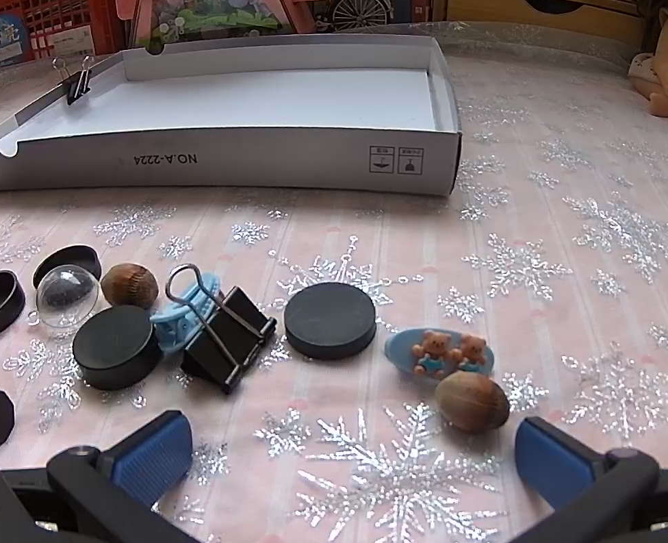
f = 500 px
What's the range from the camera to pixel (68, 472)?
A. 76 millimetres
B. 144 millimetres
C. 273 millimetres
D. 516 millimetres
A

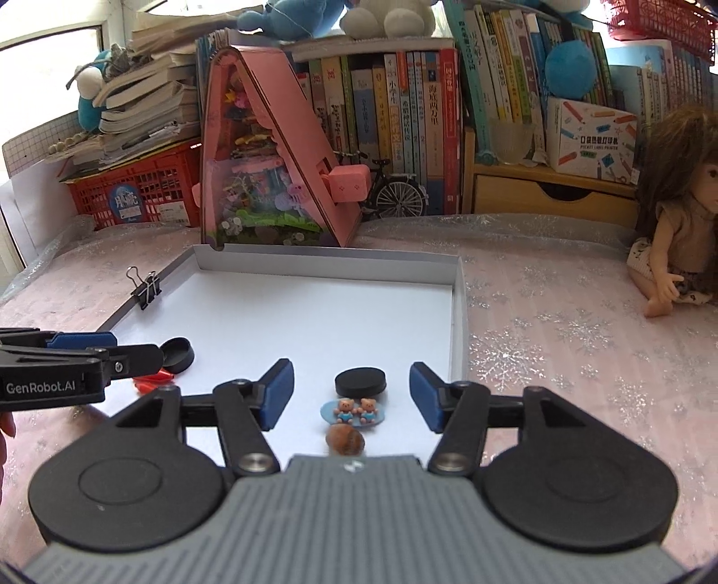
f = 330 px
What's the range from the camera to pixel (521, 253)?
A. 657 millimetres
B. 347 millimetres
B

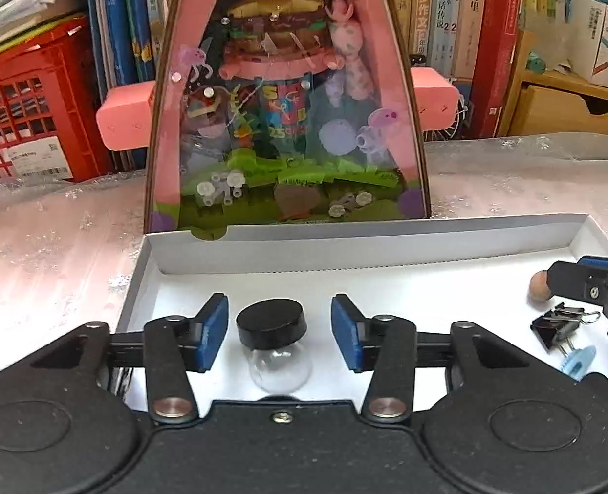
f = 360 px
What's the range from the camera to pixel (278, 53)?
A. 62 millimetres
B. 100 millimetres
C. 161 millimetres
C

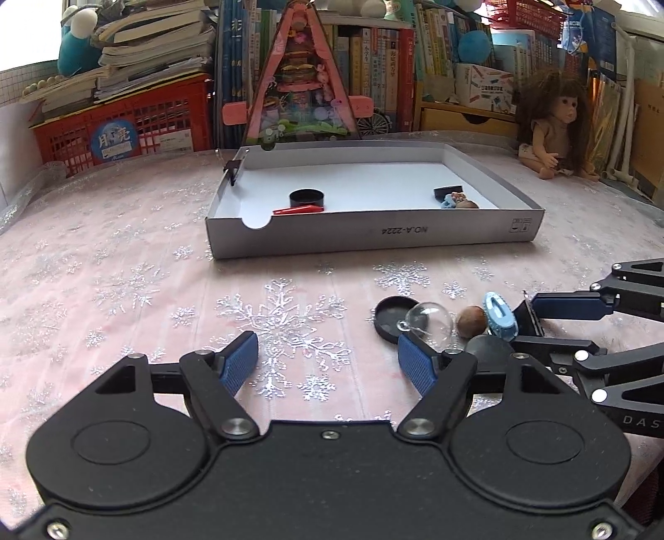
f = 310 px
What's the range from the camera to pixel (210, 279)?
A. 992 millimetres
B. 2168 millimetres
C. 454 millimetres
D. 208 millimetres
D

